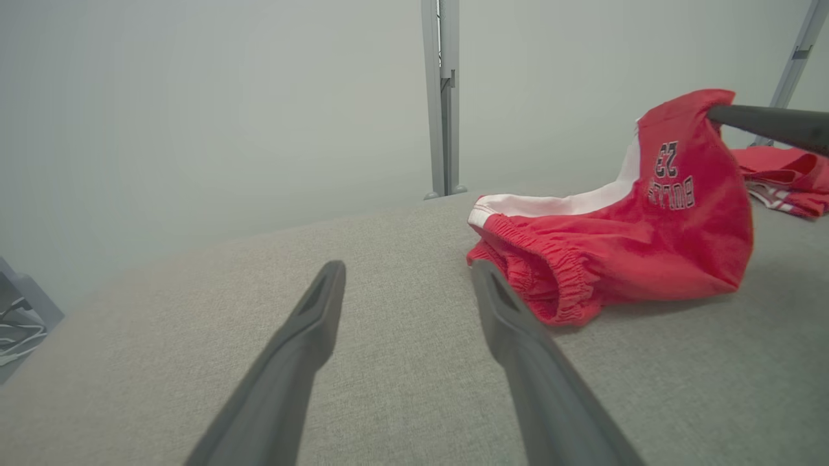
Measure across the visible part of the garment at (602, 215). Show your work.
Physical size ≈ 19.7 cm
Opposite edges: (478, 243), (743, 185)
Size in pixels = √((743 − 478)² + (243 − 185)²) = 271 px
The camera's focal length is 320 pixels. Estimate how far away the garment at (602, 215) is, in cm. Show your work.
Distance from the camera = focal length × physical size / size in pixels = 320 × 19.7 / 271 = 23.3 cm
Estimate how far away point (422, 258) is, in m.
0.313
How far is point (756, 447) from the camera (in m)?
0.156
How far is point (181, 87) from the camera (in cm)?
54.5
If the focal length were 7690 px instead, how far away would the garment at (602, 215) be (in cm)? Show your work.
Distance from the camera = focal length × physical size / size in pixels = 7690 × 19.7 / 271 = 559.0 cm
